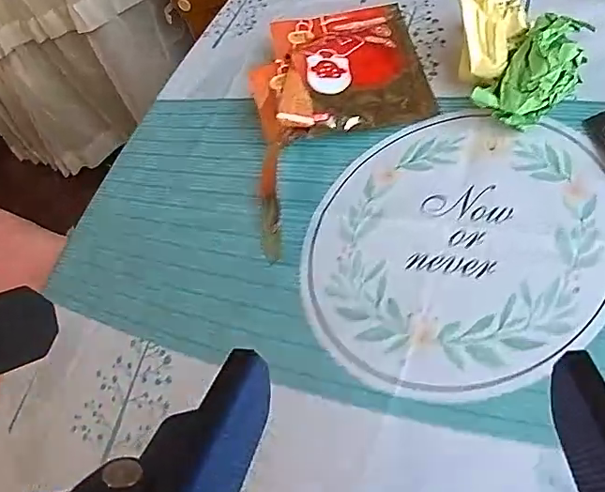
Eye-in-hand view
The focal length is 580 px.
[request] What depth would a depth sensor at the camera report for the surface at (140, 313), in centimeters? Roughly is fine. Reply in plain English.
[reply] The surface at (140, 313) has a depth from the camera of 42 cm.
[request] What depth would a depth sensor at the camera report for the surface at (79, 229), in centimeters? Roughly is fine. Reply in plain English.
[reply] The surface at (79, 229) has a depth from the camera of 52 cm.
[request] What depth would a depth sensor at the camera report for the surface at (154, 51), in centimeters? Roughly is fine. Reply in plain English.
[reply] The surface at (154, 51) has a depth from the camera of 126 cm.
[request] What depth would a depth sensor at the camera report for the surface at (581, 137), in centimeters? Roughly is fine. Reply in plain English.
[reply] The surface at (581, 137) has a depth from the camera of 34 cm.
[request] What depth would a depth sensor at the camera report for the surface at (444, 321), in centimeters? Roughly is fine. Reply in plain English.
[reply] The surface at (444, 321) has a depth from the camera of 31 cm.
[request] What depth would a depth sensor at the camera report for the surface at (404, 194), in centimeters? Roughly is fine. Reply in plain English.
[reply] The surface at (404, 194) has a depth from the camera of 37 cm.
